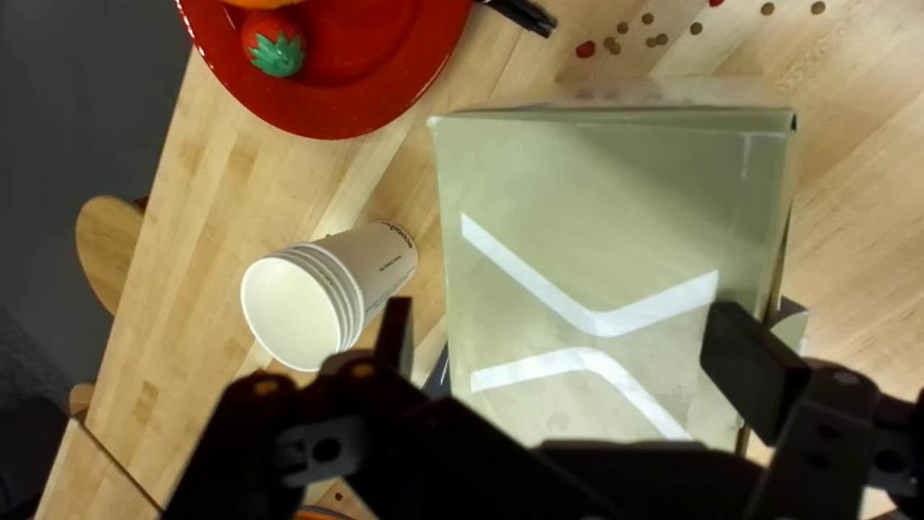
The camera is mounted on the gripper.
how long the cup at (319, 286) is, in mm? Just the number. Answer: 130
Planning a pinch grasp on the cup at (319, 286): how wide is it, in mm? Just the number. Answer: 67
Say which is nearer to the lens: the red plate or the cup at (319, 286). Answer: cup
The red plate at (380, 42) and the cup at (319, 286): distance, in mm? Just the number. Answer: 173
